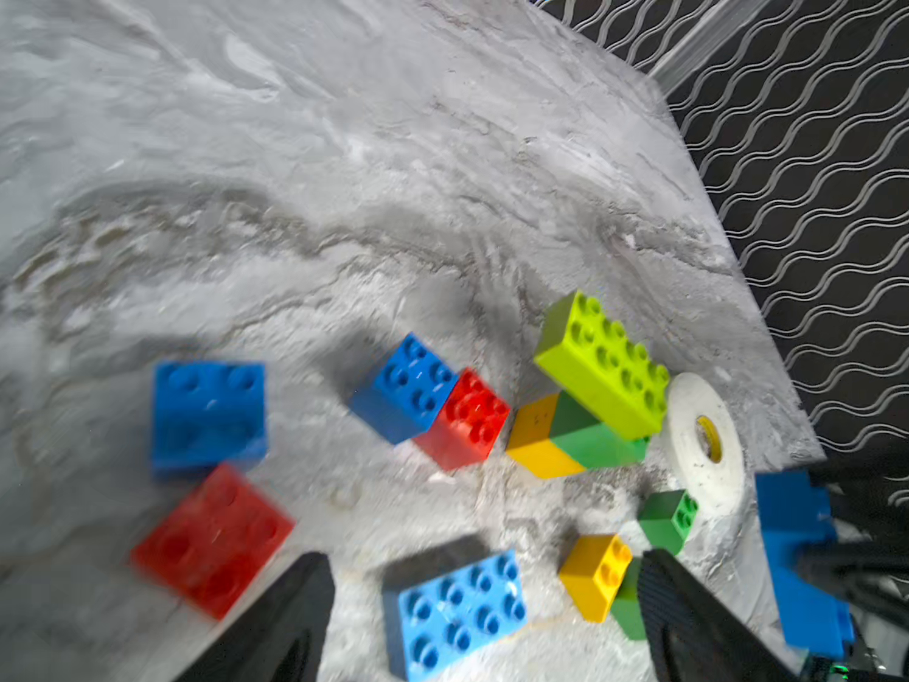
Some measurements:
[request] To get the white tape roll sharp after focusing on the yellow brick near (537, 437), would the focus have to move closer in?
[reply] No.
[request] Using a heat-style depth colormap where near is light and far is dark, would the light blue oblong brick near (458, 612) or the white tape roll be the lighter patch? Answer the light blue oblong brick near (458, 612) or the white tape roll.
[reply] The light blue oblong brick.
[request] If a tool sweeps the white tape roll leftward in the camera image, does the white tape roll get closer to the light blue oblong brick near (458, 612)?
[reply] Yes.
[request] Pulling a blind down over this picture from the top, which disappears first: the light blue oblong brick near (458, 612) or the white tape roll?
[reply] The white tape roll.
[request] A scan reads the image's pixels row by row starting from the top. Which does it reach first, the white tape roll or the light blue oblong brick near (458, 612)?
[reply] The white tape roll.
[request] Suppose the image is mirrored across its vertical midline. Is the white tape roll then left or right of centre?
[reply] Left.
